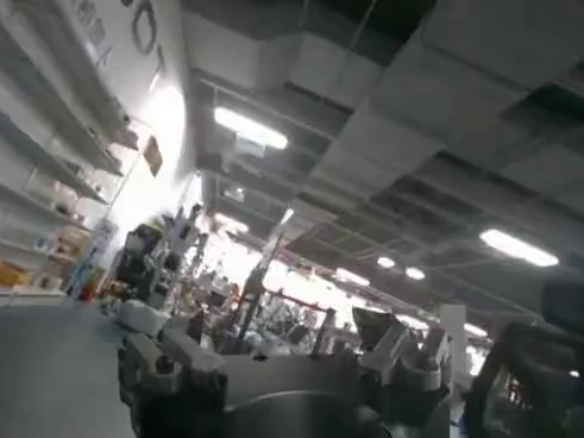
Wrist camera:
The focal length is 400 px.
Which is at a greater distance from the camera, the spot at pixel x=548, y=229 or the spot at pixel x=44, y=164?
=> The spot at pixel x=548, y=229 is farther.
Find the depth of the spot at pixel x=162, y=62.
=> Around 4.79 m.
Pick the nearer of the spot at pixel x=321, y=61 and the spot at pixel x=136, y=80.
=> Looks like the spot at pixel x=136, y=80.
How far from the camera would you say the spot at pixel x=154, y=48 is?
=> Somewhere near 4.35 m.
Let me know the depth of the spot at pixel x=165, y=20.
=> It's roughly 4.36 m from the lens.
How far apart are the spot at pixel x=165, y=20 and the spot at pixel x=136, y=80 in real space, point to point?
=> About 0.78 m.
